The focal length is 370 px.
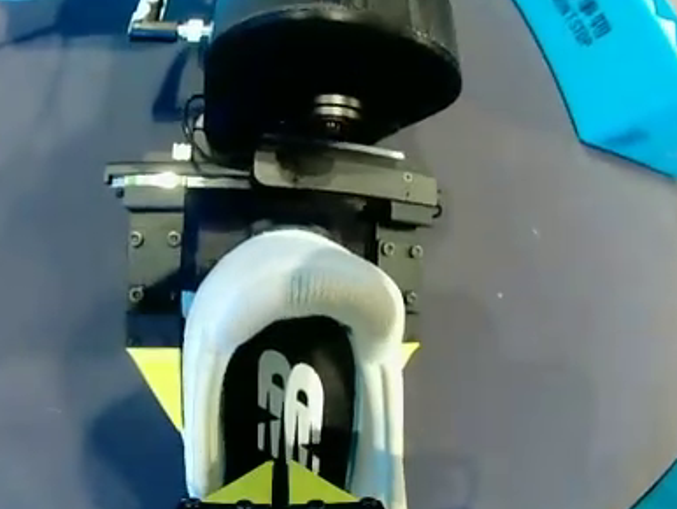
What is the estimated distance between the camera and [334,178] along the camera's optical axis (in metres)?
0.13

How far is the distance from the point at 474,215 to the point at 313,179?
0.453ft

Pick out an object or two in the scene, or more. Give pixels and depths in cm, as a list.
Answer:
- insole (288, 404): 14.2 cm

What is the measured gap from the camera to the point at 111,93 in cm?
17.7

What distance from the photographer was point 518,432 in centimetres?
21.7

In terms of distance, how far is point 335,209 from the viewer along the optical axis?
0.506 feet

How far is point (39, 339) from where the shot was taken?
0.475 ft

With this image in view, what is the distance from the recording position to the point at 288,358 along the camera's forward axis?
14.4 cm

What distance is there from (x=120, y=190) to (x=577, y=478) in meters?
0.39

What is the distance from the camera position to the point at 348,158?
135 millimetres

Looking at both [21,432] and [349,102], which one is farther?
[21,432]

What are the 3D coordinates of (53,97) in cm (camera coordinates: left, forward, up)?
(16.9, 16.6, 11.1)

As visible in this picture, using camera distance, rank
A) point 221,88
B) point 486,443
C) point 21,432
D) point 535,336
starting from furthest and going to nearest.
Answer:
point 535,336
point 486,443
point 21,432
point 221,88

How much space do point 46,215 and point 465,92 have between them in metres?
0.28

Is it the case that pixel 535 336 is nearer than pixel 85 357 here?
No

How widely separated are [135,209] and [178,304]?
0.126 ft

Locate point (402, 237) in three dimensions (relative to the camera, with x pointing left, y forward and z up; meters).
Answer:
(-0.027, 0.157, 0.008)

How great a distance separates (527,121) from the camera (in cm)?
26.3
